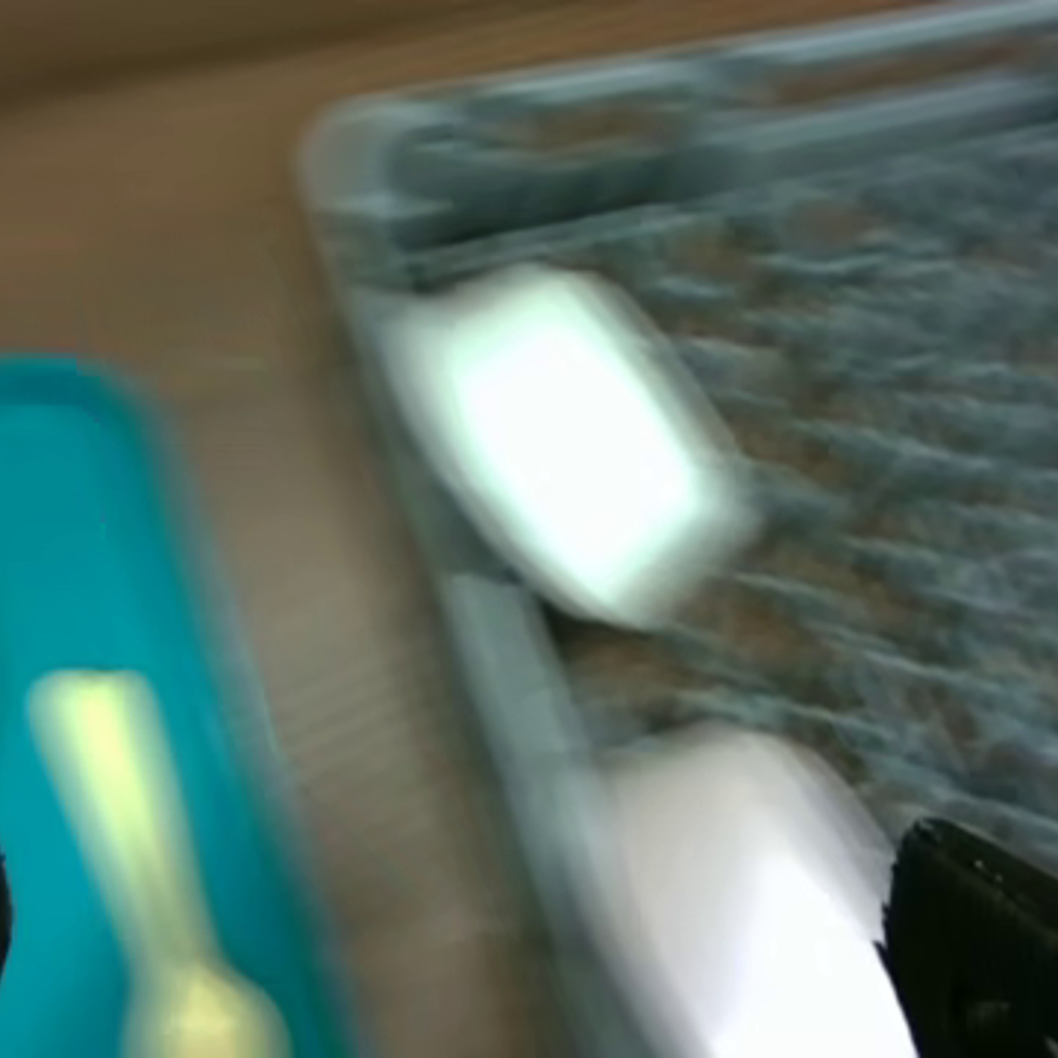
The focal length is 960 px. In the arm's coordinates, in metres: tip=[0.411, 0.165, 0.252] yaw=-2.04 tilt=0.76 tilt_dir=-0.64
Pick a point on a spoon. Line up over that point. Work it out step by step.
Spoon: pixel (201, 1015)
Going straight down, the gripper lands at: (331, 850)
Offset right in the image ≈ -0.040 m
Offset up in the image ≈ -0.051 m
Image right, in the arm's axes = (cos(yaw), sin(yaw)) = (cos(-2.04), sin(-2.04)) = (-0.452, -0.892)
Image up, in the arm's axes = (-sin(yaw), cos(yaw)) = (0.892, -0.452)
Move = offset right × image right + offset up × image up = -0.040 × (-0.452, -0.892) + (-0.051) × (0.892, -0.452) = (-0.027, 0.059) m
New position = tip + move = (0.411, 0.165) + (-0.027, 0.059) = (0.384, 0.224) m
Length of the move = √((-0.027)² + 0.059²) = 0.065 m
Lined up already (within 0.02 m)? 0.065 ≥ 0.02, so no
